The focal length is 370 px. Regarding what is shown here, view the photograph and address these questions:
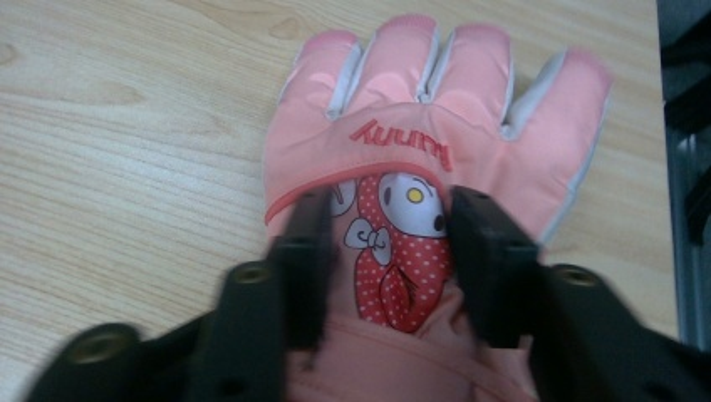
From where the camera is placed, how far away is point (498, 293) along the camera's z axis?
75 mm

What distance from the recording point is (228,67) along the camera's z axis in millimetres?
152

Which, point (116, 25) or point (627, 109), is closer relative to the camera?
point (116, 25)

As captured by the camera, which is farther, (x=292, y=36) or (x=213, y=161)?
(x=292, y=36)

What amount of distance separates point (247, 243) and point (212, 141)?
43mm

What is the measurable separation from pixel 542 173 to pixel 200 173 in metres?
0.118

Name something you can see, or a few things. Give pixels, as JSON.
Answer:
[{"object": "glove", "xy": [436, 151]}]

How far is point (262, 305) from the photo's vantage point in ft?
0.206

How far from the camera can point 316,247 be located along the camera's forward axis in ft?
0.247

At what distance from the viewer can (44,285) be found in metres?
0.111

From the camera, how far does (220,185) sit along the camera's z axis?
0.432ft

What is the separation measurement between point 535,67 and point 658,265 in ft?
0.337

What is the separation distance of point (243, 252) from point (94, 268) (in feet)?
0.152

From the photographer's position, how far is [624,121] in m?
0.172

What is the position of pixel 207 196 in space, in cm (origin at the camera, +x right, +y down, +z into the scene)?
(-5.2, -0.2, 12.9)

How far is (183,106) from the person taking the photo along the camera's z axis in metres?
0.142

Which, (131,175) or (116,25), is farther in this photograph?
(116,25)

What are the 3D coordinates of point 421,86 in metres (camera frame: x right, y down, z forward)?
(0.026, -0.044, 0.138)
